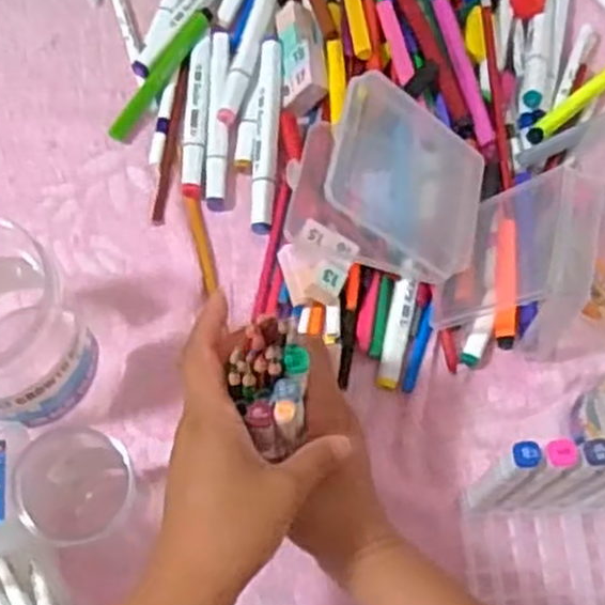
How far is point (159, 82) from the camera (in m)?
0.670
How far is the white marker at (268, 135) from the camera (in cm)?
65.0
